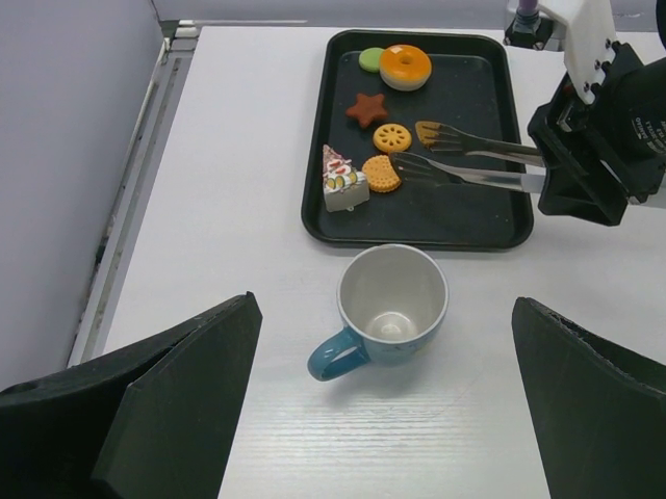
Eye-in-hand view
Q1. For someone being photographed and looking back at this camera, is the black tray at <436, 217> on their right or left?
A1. Left.

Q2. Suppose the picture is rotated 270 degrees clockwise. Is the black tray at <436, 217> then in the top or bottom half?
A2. Top.

